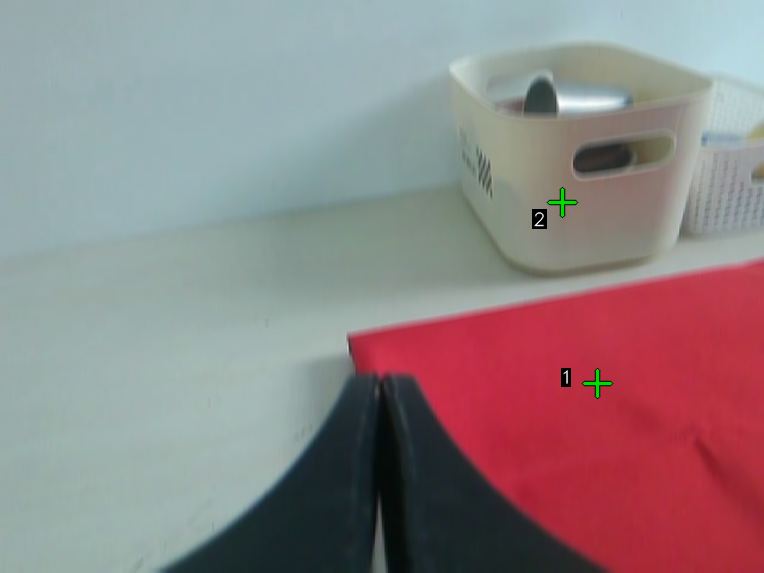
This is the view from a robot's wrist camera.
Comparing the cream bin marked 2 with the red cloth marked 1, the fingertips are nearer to the red cloth.
